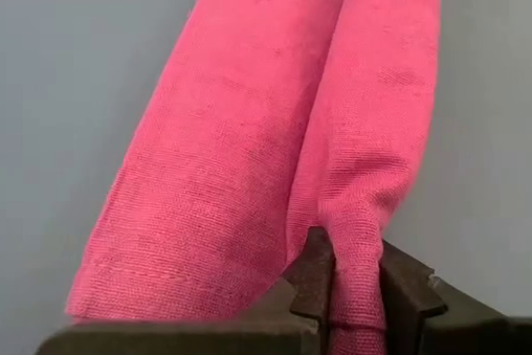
Q1. what's the forward distance to the cloth seen at (276,148) from the fingertips along the approach axis
A1. approx. 0.030 m

Q2. Which way, and how far, should the hand shift sideways to be centered on the cloth seen at (276,148)?
A2. 0.023 m left

Q3. In the image, to point at the cloth seen at (276,148), up or down for the end effector?
A3. up

